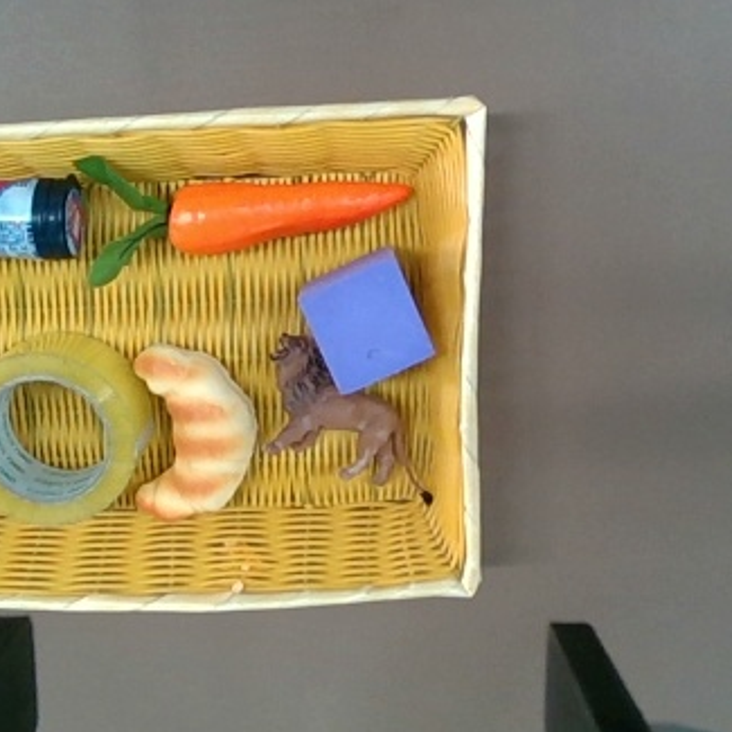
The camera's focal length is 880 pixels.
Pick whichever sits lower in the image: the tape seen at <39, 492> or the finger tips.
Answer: the finger tips
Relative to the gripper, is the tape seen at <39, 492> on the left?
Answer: yep
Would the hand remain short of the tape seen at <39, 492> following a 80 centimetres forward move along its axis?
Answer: nope
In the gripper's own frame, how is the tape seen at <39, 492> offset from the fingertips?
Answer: 18.4 centimetres to the left, then 8.8 centimetres down, then 37.2 centimetres forward
